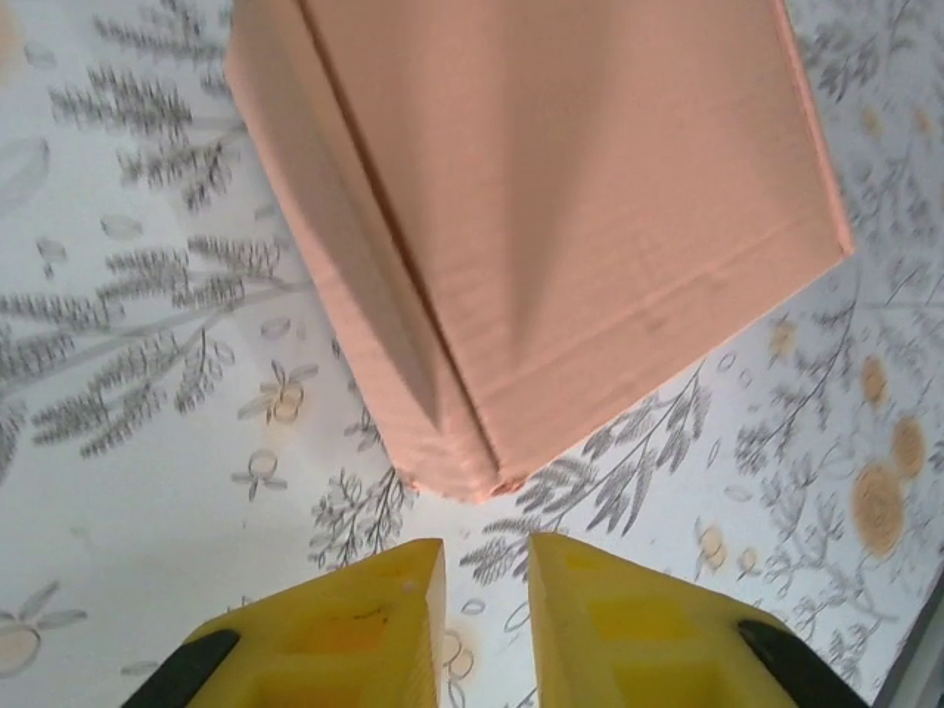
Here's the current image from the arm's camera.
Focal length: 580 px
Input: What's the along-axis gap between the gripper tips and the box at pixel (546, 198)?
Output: 51 millimetres
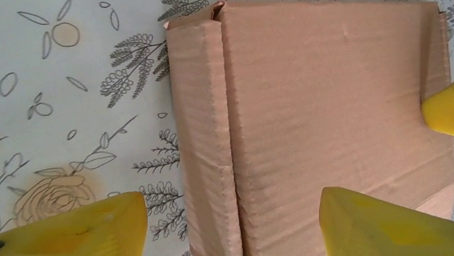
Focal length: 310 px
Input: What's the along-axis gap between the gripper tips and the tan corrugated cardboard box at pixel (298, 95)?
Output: 34 millimetres
